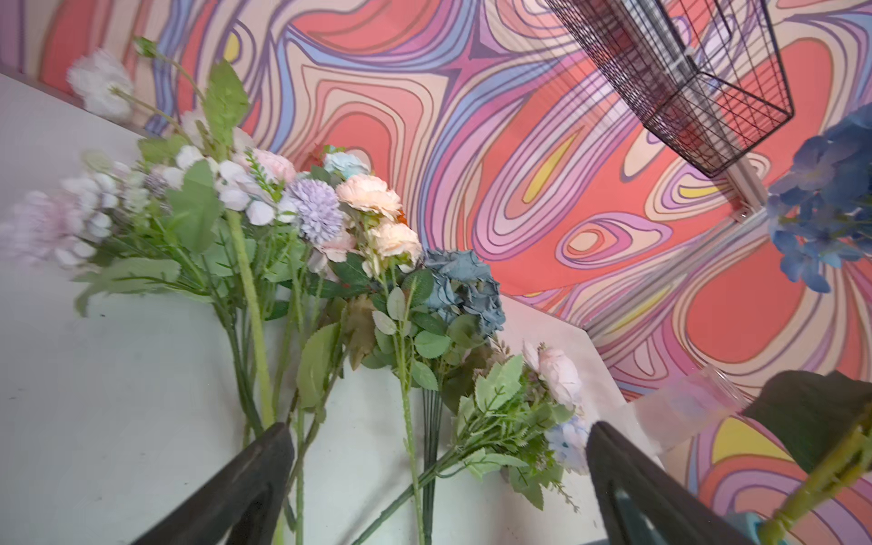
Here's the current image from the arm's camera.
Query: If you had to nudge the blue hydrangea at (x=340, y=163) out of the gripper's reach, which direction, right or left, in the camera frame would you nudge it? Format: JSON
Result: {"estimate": "left"}
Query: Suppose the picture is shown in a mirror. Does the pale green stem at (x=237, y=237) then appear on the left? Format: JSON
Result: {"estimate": "no"}
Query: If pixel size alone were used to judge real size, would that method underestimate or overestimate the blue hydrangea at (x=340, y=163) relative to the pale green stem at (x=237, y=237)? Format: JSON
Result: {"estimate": "underestimate"}
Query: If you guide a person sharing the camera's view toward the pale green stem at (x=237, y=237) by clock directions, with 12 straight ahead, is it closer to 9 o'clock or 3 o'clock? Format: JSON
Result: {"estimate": "9 o'clock"}
